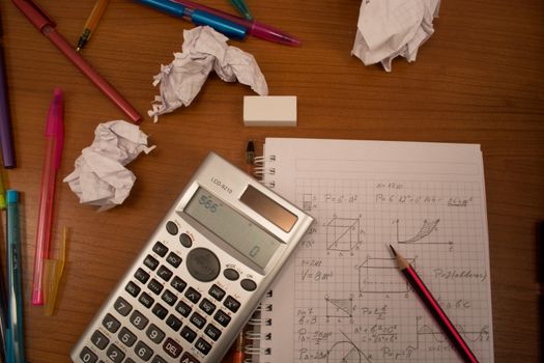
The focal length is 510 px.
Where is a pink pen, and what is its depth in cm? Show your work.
Location: (47, 192)
Edge pixels: (34, 304), (59, 88)
Apparent span = sqrt((59 - 34)^2 + (304 - 88)^2) = 217 px
Actual span ≈ 14.6 cm
Distance = focal length * actual span / apparent span = 510 * 14.6 / 217 = 34.3 cm
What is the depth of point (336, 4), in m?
0.379
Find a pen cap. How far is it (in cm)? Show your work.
Location: (219, 24)
Edge pixels: (192, 14), (245, 34)
Apparent span = sqrt((245 - 192)^2 + (34 - 14)^2) = 57 px
Actual span ≈ 4.0 cm
Distance = focal length * actual span / apparent span = 510 * 4.0 / 57 = 35.8 cm
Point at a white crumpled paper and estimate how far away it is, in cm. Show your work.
Location: (200, 67)
Edge pixels: (154, 85), (250, 54)
Apparent span = sqrt((250 - 154)^2 + (85 - 54)^2) = 101 px
Actual span ≈ 6.9 cm
Distance = focal length * actual span / apparent span = 510 * 6.9 / 101 = 34.8 cm
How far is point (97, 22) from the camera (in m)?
0.369
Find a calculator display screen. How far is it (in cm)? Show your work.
Location: (232, 227)
Edge pixels: (191, 198), (272, 255)
Apparent span = sqrt((272 - 191)^2 + (255 - 198)^2) = 99 px
Actual span ≈ 6.2 cm
Distance = focal length * actual span / apparent span = 510 * 6.2 / 99 = 31.9 cm
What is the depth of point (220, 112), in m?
0.356
